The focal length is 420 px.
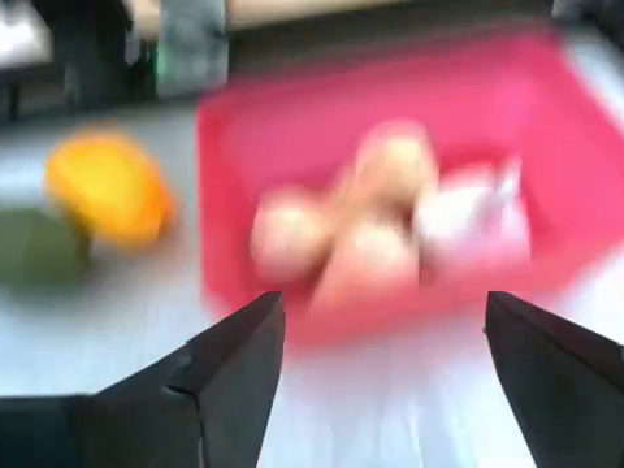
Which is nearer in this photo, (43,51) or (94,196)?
(94,196)

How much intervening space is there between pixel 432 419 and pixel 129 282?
0.17 meters

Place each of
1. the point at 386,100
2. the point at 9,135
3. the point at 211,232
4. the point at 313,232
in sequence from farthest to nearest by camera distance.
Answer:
the point at 9,135 → the point at 386,100 → the point at 313,232 → the point at 211,232

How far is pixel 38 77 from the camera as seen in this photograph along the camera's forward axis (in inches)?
12.74

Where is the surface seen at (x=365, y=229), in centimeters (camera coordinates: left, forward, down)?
(-2.5, 19.0, -0.2)

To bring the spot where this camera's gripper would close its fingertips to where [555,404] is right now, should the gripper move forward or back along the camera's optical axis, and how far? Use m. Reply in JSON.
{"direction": "back", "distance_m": 0.035}

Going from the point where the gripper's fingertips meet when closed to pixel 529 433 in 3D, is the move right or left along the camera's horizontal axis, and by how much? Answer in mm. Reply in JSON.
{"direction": "right", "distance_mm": 24}

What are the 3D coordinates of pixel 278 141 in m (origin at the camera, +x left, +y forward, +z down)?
(0.018, 0.234, -0.051)

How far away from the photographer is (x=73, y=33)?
0.889ft

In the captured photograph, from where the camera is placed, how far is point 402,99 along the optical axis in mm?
231

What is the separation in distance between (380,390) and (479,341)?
5.3 centimetres

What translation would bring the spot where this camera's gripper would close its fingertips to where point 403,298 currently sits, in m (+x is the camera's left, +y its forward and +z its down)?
(-0.019, 0.068, 0.008)

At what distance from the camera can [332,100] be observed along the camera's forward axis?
0.741 feet

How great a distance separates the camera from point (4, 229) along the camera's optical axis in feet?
0.68

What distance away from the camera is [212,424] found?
0.202ft

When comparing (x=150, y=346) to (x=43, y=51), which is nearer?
(x=150, y=346)

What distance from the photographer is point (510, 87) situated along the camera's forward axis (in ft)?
0.76

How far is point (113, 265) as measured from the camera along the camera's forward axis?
0.24m

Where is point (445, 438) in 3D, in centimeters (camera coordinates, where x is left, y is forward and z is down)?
(-5.7, 17.5, 8.8)

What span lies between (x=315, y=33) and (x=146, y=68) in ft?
0.41

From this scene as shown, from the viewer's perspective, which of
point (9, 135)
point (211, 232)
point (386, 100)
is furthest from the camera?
point (9, 135)

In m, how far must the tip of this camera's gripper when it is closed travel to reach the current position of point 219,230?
0.10

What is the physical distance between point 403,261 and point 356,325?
3.6cm

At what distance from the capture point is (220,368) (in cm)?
6.6

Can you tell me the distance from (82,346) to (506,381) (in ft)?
0.68

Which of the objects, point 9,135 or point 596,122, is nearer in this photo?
point 596,122

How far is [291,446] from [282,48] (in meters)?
0.26
